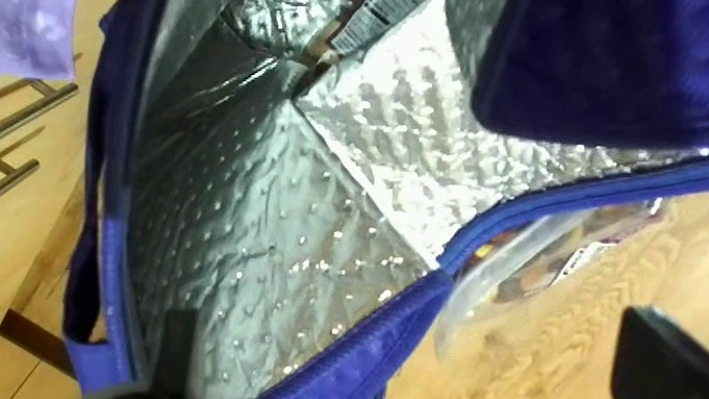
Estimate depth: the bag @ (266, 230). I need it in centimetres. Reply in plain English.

The bag @ (266, 230) is at a depth of 28.0 centimetres.

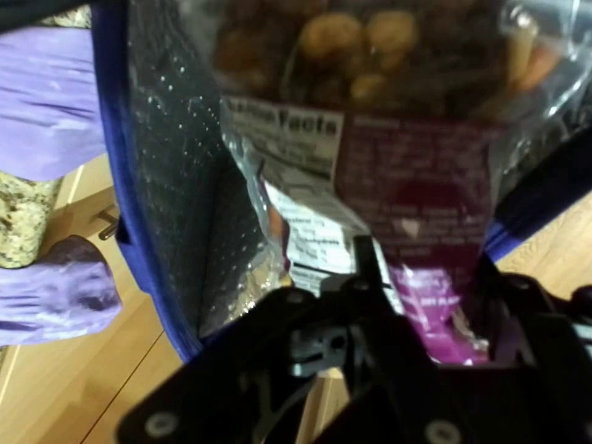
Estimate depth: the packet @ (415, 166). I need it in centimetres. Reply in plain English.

The packet @ (415, 166) is at a depth of 14.2 centimetres.

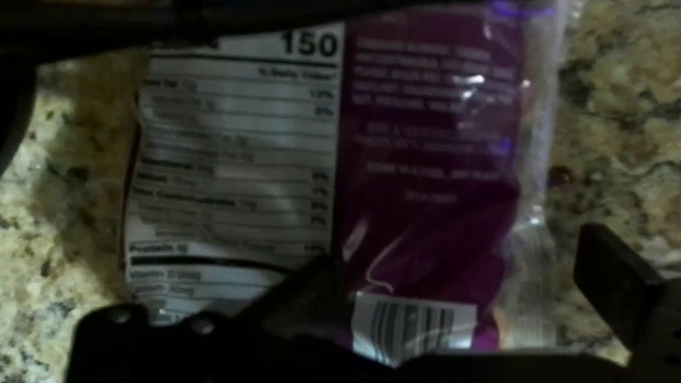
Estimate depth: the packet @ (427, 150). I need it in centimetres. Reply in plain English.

The packet @ (427, 150) is at a depth of 12.6 centimetres.

